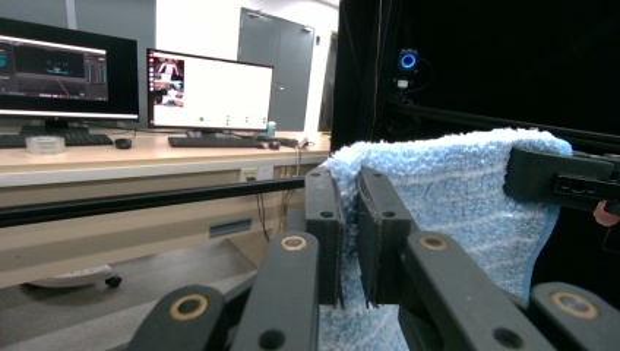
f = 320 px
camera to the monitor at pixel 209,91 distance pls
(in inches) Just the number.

62.2

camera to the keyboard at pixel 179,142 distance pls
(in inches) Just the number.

55.9

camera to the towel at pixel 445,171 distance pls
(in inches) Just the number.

5.9

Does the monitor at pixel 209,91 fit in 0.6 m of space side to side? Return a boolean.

true

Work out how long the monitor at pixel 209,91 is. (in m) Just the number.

0.597

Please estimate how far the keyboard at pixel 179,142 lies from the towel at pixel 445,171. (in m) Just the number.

1.436

